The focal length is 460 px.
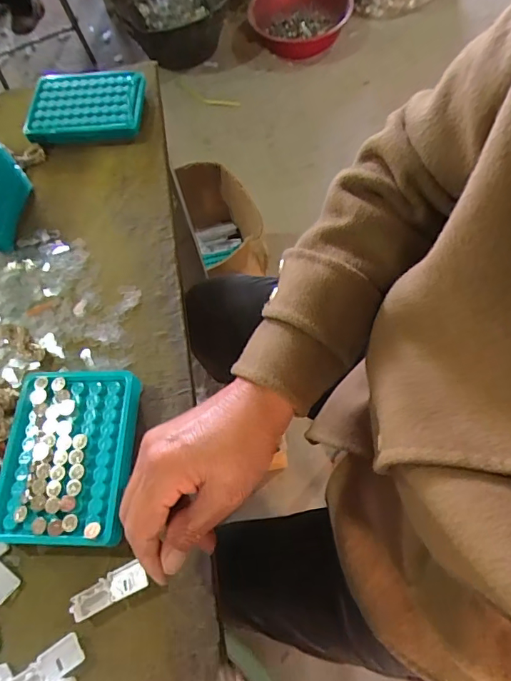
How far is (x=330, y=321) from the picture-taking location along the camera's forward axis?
0.29 m

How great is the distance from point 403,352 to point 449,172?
112 millimetres

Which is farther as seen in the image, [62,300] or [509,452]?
[62,300]

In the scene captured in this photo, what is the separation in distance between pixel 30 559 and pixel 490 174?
0.39 m

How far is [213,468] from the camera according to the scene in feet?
0.88

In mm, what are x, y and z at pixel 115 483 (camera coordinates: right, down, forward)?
(-105, 108, 344)

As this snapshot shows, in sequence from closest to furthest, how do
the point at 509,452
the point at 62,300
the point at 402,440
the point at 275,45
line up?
the point at 509,452
the point at 402,440
the point at 62,300
the point at 275,45

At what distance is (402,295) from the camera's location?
27.1 cm

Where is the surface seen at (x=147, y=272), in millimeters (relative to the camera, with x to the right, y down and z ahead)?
(-105, -66, 443)

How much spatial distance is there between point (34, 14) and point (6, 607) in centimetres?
192.1

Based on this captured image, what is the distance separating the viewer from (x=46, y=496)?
0.34 metres

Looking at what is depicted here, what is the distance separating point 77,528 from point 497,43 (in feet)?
1.28

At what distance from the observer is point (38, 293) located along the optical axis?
1.447 ft

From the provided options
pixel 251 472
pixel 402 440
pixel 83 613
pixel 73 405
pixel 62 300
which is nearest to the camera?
pixel 402 440

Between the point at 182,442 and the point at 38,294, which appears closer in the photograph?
the point at 182,442

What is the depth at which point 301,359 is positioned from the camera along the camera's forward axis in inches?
11.35

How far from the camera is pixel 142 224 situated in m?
0.47

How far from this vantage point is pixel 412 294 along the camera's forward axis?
0.25 metres

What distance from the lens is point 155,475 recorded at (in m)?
0.26

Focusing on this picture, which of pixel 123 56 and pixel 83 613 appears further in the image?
pixel 123 56

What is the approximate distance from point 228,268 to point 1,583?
0.71 meters

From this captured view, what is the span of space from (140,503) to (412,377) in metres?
0.17

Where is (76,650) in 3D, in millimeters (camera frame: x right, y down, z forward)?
(-120, 208, 307)
